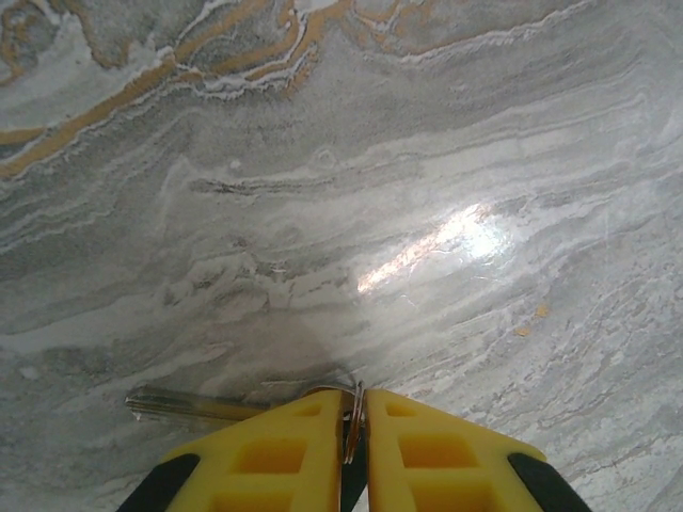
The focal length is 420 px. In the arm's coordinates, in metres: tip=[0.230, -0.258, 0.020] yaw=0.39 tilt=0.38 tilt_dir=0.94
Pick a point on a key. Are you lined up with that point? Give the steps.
Key: pixel (193, 403)
Where the gripper would land: (343, 398)
Offset right in the image ≈ -0.034 m
Offset up in the image ≈ 0.005 m
Image right, in the arm's axes = (cos(yaw), sin(yaw)) = (cos(0.39), sin(0.39)) = (0.925, 0.380)
Image up, in the arm's axes = (-sin(yaw), cos(yaw)) = (-0.380, 0.925)
Move = offset right × image right + offset up × image up = -0.034 × (0.925, 0.380) + 0.005 × (-0.380, 0.925) = (-0.033, -0.008) m
Target = tip + move = (0.230, -0.258) + (-0.033, -0.008) = (0.197, -0.266) m
Distance to move = √((-0.033)² + (-0.008)²) = 0.034 m
Lined up (within 0.02 m)? 0.034 ≥ 0.02, so no
